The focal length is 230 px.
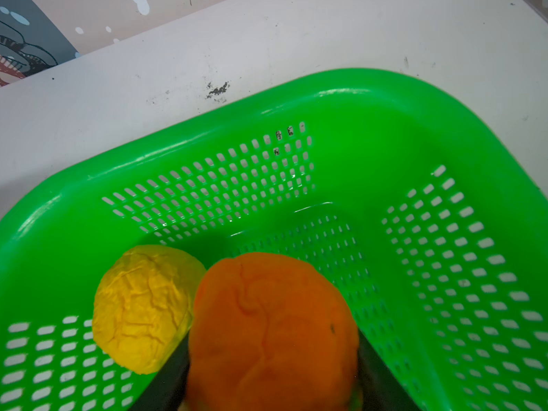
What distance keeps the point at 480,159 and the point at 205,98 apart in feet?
0.826

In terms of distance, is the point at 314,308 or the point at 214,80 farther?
the point at 214,80

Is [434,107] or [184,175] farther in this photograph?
[184,175]

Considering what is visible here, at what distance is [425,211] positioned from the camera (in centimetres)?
13.5

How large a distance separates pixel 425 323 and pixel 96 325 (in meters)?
0.204

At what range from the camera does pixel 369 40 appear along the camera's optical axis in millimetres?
253

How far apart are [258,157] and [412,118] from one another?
8.6cm

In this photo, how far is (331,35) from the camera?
10.42 inches

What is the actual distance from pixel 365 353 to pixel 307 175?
0.388 feet

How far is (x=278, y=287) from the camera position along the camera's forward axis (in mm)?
79

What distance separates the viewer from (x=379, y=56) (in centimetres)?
24.5

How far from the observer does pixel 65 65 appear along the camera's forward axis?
32.0cm

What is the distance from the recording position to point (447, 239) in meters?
0.126

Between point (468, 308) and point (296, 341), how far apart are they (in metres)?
0.112

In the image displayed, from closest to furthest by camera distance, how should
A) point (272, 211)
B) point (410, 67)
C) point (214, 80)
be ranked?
1. point (272, 211)
2. point (410, 67)
3. point (214, 80)

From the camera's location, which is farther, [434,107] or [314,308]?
[434,107]

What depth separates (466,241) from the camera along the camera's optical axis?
115 mm

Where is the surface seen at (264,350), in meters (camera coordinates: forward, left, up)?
(0.069, 0.003, -0.040)

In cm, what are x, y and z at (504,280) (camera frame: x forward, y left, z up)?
(10.2, -10.1, -3.1)

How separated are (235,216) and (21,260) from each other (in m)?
0.124

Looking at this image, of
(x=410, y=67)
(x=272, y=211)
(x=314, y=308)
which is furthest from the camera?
(x=410, y=67)

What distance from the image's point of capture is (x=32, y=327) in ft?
0.421

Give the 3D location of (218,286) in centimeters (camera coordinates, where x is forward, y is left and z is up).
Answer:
(8.2, 1.9, -2.6)
